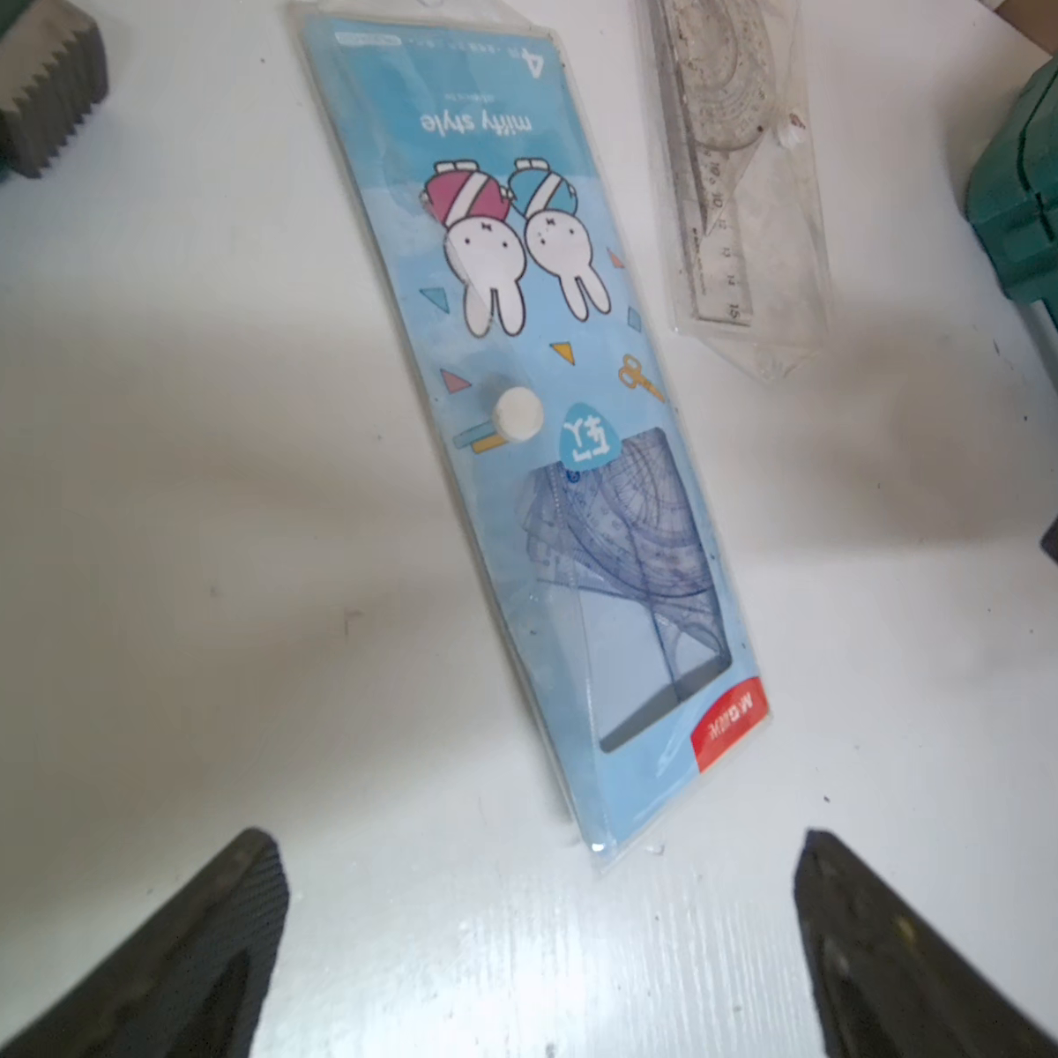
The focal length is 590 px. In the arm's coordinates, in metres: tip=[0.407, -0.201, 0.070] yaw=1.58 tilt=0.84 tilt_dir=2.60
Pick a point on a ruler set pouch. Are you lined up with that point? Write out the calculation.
Ruler set pouch: at (450, 104)
Going straight down, the gripper lands at: (425, 800)
Gap right in the picture ≈ -0.003 m
Gap up in the picture ≈ 0.175 m
Picture right, in the arm's axes = (cos(yaw), sin(yaw)) = (cos(1.58), sin(1.58)) = (-0.009, 1.000)
Picture up, in the arm's axes = (-sin(yaw), cos(yaw)) = (-1.000, -0.009)
Move = gap right × picture right + gap up × picture up = -0.003 × (-0.009, 1.000) + 0.175 × (-1.000, -0.009) = (-0.175, -0.005) m
New position = tip + move = (0.407, -0.201) + (-0.175, -0.005) = (0.232, -0.206) m
Length of the move = √((-0.175)² + (-0.005)²) = 0.175 m
Lined up (within 0.02 m)? 0.175 ≥ 0.02, so no
